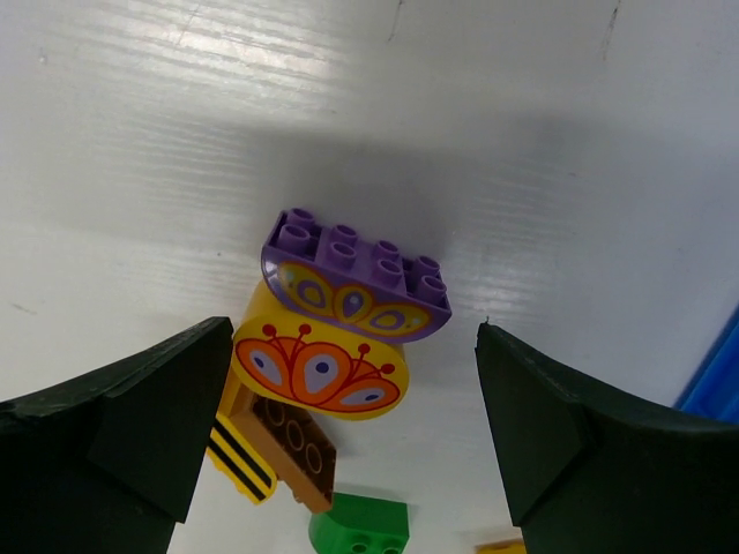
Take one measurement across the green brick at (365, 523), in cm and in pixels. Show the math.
Physical size ~ 5.1 cm
Opposite edges: (310, 523), (408, 523)
Apparent size = 408 - 310 = 98 px
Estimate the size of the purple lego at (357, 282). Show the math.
Physical size ~ 6.2 cm
Opposite edges: (264, 247), (449, 316)
Apparent size = sqrt((449 - 264)**2 + (316 - 247)**2) = 197 px
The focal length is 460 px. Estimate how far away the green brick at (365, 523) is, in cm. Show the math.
Depth = focal length * physical size / apparent size = 460 * 5.1 / 98 = 23.9 cm
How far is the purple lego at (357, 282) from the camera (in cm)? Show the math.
Depth = focal length * physical size / apparent size = 460 * 6.2 / 197 = 14.5 cm
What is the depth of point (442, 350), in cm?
19.1
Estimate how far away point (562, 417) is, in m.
0.08
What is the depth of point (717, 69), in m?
0.14
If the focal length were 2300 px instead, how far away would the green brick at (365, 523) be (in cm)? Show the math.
Depth = focal length * physical size / apparent size = 2300 * 5.1 / 98 = 119.7 cm
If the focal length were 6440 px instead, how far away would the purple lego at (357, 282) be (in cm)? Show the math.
Depth = focal length * physical size / apparent size = 6440 * 6.2 / 197 = 202.7 cm
